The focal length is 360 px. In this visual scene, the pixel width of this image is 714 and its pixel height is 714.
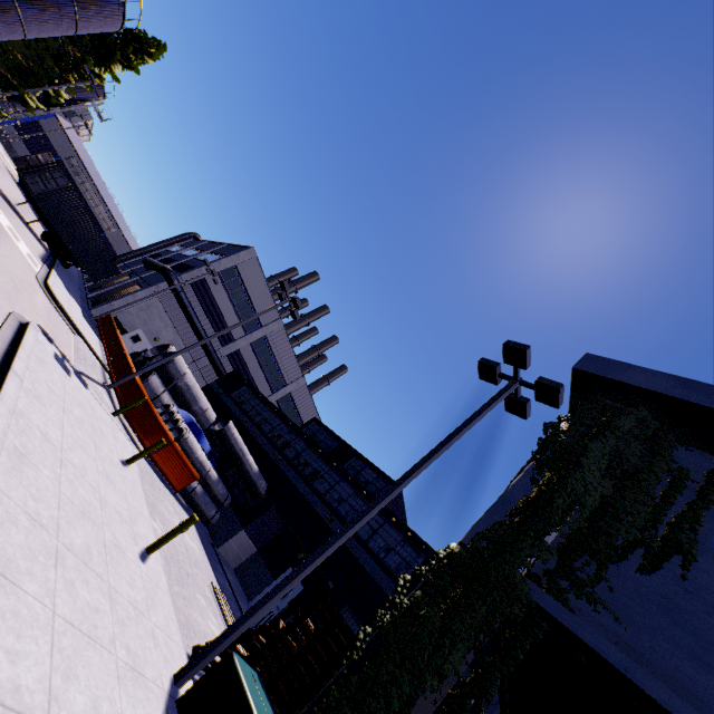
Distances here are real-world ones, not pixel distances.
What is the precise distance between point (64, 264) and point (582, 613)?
37.6 metres

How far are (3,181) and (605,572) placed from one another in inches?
1656

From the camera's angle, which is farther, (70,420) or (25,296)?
(25,296)

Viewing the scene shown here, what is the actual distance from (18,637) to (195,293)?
33883 mm

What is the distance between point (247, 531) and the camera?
64.0 feet

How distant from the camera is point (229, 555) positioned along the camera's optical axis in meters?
19.2

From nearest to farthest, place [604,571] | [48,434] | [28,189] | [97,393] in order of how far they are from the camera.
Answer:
[604,571] < [48,434] < [97,393] < [28,189]

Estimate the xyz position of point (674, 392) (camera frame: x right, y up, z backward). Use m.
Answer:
(6.47, -0.72, -7.28)

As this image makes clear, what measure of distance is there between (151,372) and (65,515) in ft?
61.2

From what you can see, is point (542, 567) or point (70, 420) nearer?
point (542, 567)

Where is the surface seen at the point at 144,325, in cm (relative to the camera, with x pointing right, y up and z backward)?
(-1911, 286, -3209)

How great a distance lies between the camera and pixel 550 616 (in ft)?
17.3

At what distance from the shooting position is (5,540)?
4.06m

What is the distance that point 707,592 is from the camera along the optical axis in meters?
5.40

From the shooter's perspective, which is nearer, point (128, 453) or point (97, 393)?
point (128, 453)

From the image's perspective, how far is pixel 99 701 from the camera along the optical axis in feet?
13.1

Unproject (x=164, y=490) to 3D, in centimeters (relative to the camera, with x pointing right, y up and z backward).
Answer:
(-818, -567, -1518)

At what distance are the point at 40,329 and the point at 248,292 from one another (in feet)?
88.0

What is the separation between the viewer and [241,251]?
115 ft

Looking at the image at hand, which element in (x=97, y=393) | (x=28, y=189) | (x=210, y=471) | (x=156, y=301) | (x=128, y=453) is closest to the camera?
(x=128, y=453)

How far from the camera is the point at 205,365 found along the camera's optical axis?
119ft

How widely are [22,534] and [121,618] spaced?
2123mm

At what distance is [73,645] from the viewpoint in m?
4.10
